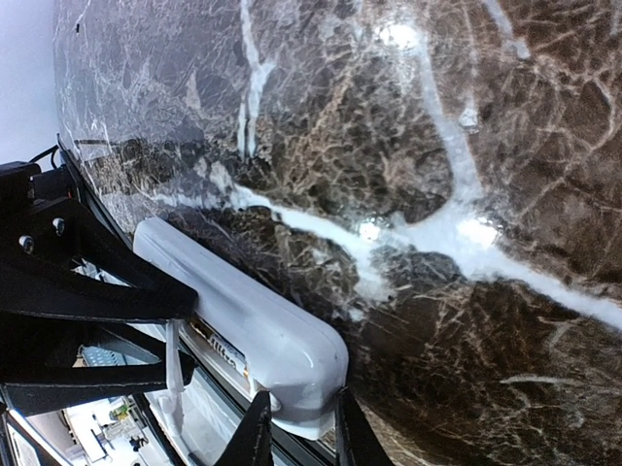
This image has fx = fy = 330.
distance from the point at column 330, row 98 to the point at column 443, row 219 (centimetres): 3.7
farther from lens, the point at column 112, row 301 or the point at column 404, row 116: point at column 112, row 301
the point at column 330, row 98 camera range (centimetres): 7.2
range the point at column 404, row 116 to the point at column 55, row 217 (centimetres): 12.8
